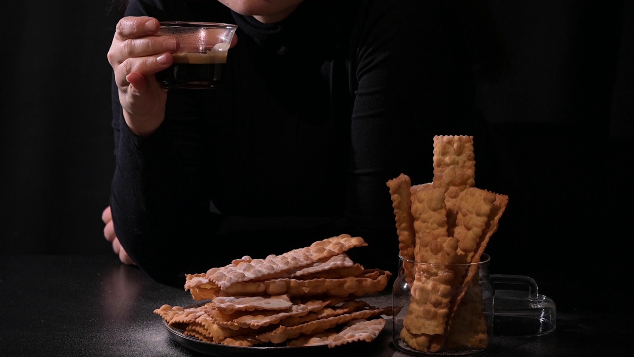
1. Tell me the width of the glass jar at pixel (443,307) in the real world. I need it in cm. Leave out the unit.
8.6
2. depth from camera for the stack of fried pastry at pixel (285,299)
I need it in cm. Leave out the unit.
89.6
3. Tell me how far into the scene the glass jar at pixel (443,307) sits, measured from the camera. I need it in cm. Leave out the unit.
87.3
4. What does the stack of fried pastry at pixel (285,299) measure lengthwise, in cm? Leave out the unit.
20.7
